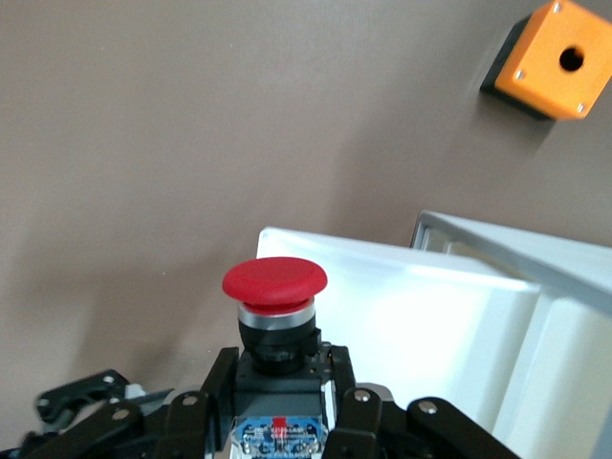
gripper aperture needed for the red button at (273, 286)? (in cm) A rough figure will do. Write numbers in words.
Four centimetres.
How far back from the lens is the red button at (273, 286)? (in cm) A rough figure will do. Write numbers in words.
Thirteen centimetres.
